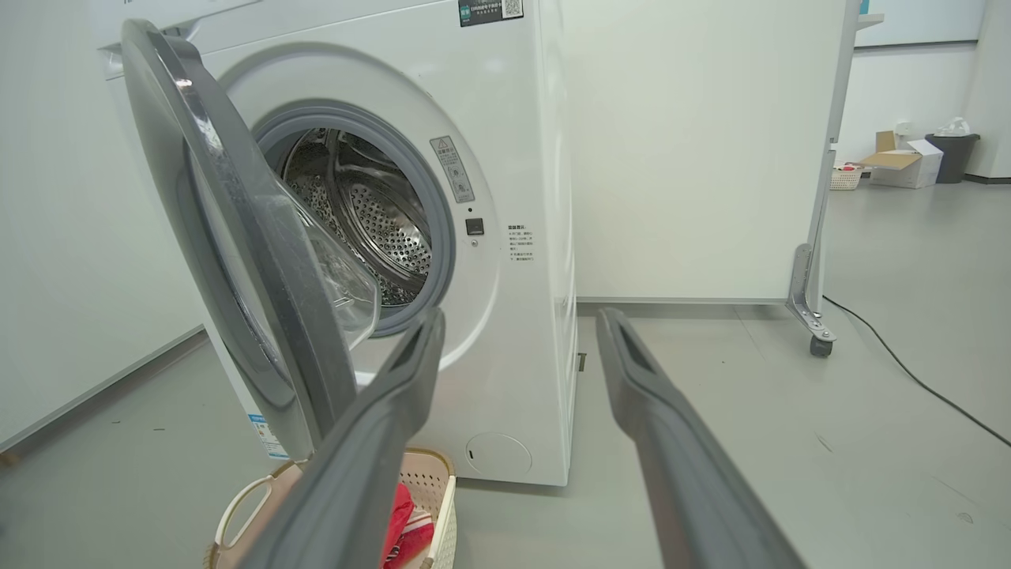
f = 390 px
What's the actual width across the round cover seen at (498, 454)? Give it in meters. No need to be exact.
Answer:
roughly 0.10 m
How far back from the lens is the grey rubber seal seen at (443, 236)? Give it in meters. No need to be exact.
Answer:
roughly 0.46 m
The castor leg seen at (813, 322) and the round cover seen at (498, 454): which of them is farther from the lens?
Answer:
the castor leg
